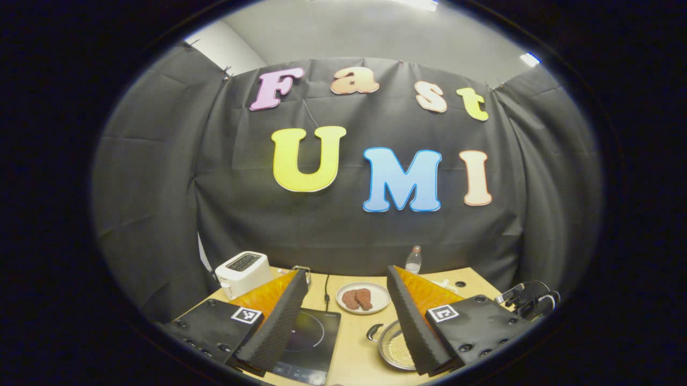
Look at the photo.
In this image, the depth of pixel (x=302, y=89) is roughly 69 cm.
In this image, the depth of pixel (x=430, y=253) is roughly 72 cm.
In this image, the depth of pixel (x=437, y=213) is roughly 71 cm.
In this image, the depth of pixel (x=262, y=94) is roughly 70 cm.
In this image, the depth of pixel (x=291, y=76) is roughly 69 cm.
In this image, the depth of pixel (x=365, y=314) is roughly 46 cm.
